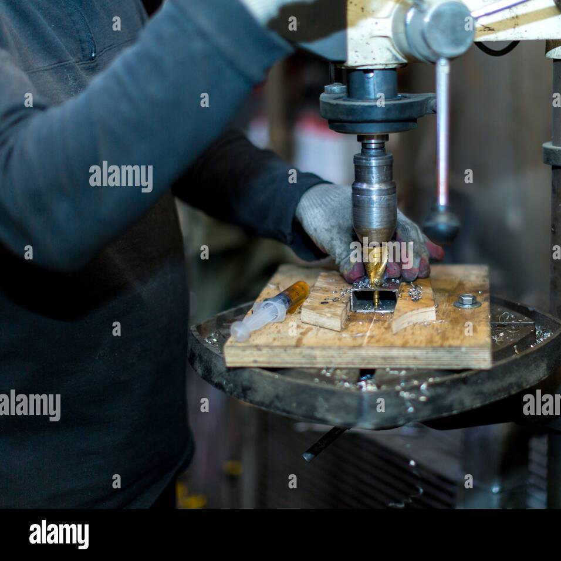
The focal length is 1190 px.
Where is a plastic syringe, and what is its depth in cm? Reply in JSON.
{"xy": [270, 311], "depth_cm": 127.9}
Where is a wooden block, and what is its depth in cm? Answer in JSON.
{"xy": [375, 331], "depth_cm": 123.5}
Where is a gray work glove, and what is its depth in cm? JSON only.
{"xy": [340, 233], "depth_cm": 144.7}
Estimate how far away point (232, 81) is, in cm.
109.9
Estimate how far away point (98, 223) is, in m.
1.116
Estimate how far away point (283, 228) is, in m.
1.507
